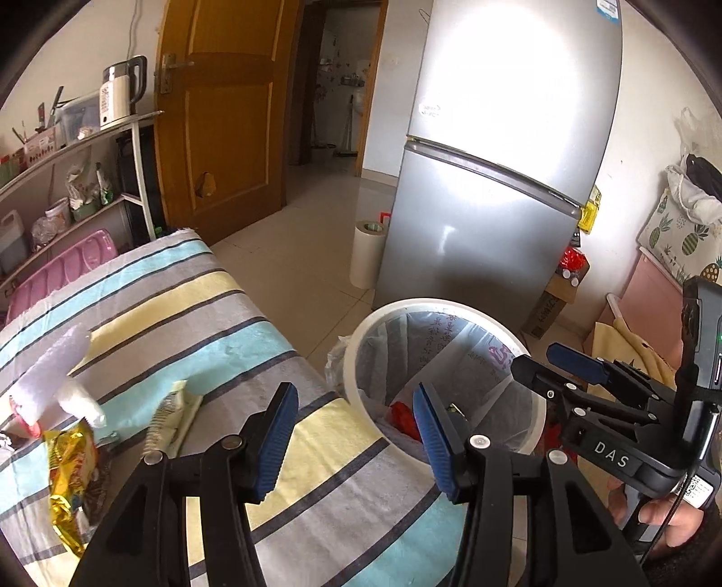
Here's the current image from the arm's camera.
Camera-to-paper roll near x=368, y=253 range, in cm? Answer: 101
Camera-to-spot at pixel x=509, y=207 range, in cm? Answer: 55
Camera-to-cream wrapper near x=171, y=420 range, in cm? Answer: 15
